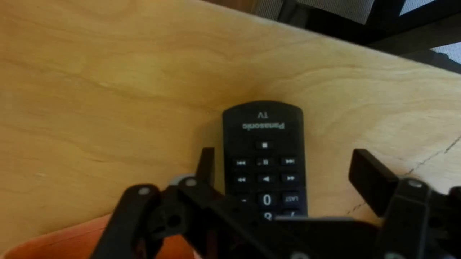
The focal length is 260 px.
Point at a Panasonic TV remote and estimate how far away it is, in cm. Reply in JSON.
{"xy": [266, 155], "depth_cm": 15.6}
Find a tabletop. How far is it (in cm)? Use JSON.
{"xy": [108, 108], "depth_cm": 17.9}
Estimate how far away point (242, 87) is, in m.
0.18
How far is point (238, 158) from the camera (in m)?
0.15
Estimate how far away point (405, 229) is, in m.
0.08
